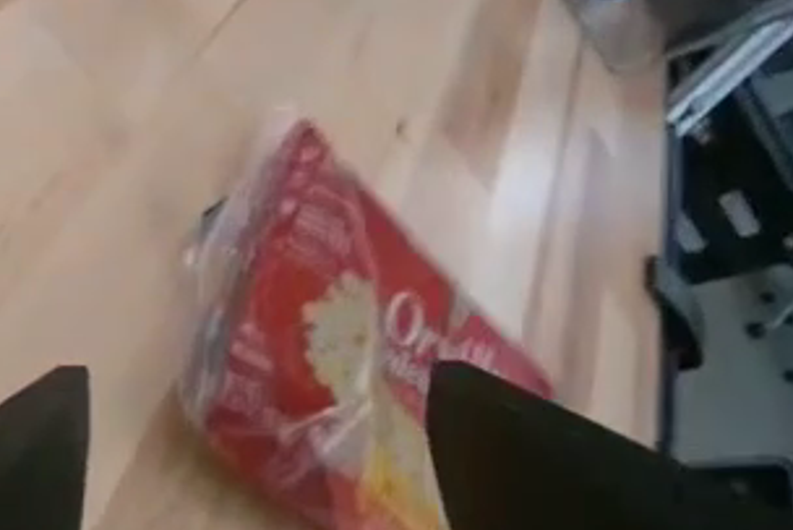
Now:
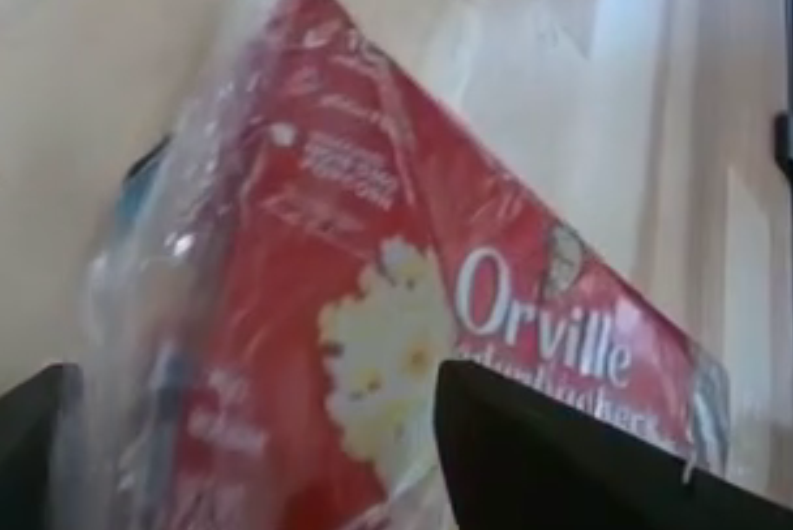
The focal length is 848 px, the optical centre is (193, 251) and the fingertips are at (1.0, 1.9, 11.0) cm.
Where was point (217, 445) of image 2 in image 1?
[246, 361]
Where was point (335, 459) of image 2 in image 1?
[310, 381]
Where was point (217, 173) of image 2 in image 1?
[250, 220]
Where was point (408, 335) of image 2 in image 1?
[353, 325]
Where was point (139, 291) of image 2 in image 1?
[209, 275]
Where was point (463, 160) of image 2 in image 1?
[396, 237]
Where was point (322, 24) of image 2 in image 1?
[311, 147]
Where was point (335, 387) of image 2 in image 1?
[310, 346]
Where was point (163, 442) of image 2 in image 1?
[217, 353]
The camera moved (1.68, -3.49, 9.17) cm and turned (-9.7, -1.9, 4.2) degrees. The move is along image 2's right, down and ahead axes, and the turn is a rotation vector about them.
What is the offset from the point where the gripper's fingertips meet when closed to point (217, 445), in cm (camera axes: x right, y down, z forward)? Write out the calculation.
Match in image 1: (246, 361)
Lens distortion: small
Without the rotation = (246, 361) rotated by (9.7, 1.9, -4.2) degrees = (276, 212)
Disparity in y = 212 - 445 = -233 px
Pixels from centre = 212 - 251 = -39 px
Depth = (focal length × move down - pixels from centre × move ahead) / disparity = (848 × (-3.49) - (-39) × 9.17) / (-233) = (-2959.52 - (-357.63)) / (-233) = -2601.89 / (-233) = 11.2 cm
Right of the camera = (x - centre x) × depth / focal length = (217 - 193) × 11.2 / 848 = 0.3 cm
Down from the camera = (y - centre y) × depth / focal length = (445 - 251) × 11.2 / 848 = 2.6 cm
From the fingertips = (right, down, depth) - fingertips = (0.3, 2.6, 11.2) - (1.0, 1.9, 11.0) = (-0.7, 0.7, 0.2) cm
Would the fingertips close on that exact spot? yes
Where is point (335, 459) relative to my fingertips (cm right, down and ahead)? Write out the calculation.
Match in image 1: (310, 381)
Lens distortion: small
Without the rotation = (310, 381) rotated by (9.7, 1.9, -4.2) degrees = (341, 227)
Disparity in y = 227 - 459 = -232 px
Pixels from centre = 227 - 251 = -24 px
Depth = (focal length × move down - pixels from centre × move ahead) / disparity = (848 × (-3.49) - (-24) × 9.17) / (-232) = (-2959.52 - (-220.08)) / (-232) = -2739.44 / (-232) = 11.8 cm
Right of the camera = (x - centre x) × depth / focal length = (335 - 193) × 11.8 / 848 = 2.0 cm
Down from the camera = (y - centre y) × depth / focal length = (459 - 251) × 11.8 / 848 = 2.9 cm
From the fingertips = (right, down, depth) - fingertips = (2.0, 2.9, 11.8) - (1.0, 1.9, 11.0) = (1.0, 1.0, 0.8) cm
Would the fingertips close on that exact spot? maybe
